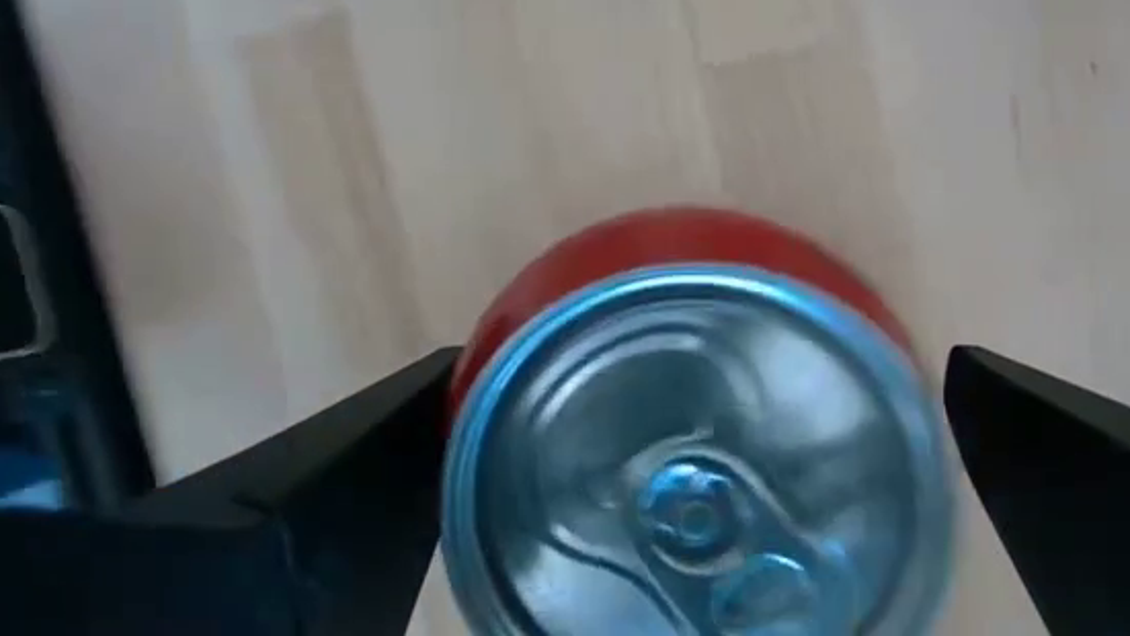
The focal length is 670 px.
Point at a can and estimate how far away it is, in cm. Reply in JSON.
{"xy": [696, 470], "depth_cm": 9.0}
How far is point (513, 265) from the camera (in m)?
0.193
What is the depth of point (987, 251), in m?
0.188
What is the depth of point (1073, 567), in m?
0.081
